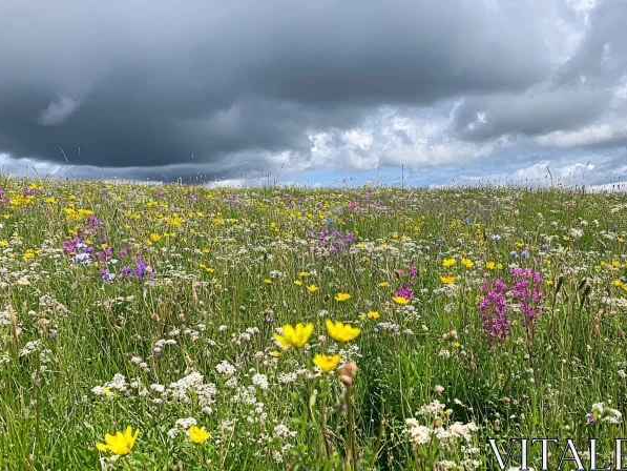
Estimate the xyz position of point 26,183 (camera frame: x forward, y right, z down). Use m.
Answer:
(9.12, -5.33, -0.97)

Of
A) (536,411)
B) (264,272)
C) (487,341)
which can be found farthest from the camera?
(264,272)

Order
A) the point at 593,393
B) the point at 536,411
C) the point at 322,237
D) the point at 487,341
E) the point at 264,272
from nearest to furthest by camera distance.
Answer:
the point at 536,411
the point at 593,393
the point at 487,341
the point at 264,272
the point at 322,237

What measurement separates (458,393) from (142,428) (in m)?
1.50

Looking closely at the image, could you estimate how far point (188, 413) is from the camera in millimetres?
2061

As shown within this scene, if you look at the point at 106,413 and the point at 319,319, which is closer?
the point at 106,413

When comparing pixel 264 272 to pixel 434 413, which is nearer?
pixel 434 413

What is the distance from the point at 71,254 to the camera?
4.05 m

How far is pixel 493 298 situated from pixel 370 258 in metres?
1.68

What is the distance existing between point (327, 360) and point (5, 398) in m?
1.92

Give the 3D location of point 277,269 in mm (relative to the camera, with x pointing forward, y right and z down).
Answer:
(4098, -306, 299)

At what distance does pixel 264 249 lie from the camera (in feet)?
12.7

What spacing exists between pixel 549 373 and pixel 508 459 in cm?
75

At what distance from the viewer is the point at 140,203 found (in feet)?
23.3

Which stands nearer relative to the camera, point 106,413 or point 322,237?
point 106,413

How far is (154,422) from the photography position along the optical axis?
2140 mm

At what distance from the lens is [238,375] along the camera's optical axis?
229 cm

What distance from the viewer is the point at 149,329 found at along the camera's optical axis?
2892 millimetres

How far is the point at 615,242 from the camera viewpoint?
541cm

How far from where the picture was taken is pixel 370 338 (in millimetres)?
2909

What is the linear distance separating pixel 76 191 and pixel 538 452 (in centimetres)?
816

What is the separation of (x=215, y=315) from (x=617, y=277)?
357 centimetres

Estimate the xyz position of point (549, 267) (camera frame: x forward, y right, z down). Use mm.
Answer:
(3552, 1872, 255)
